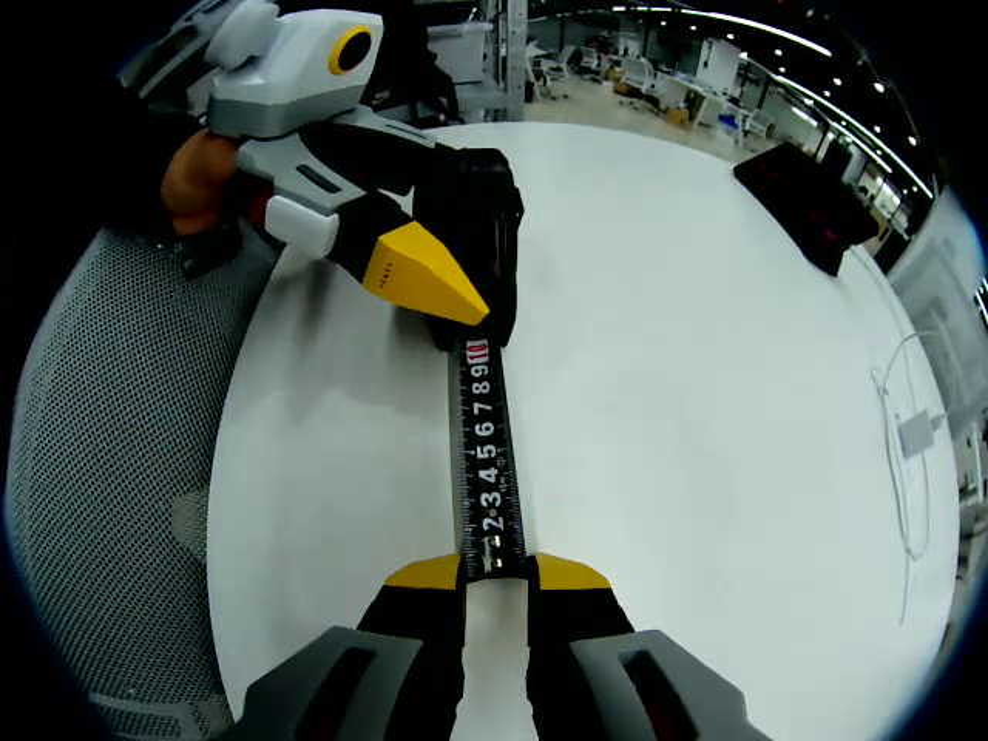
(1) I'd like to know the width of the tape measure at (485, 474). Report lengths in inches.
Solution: 0.9 inches
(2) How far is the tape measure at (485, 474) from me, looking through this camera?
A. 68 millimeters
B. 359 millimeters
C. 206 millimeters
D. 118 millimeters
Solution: D
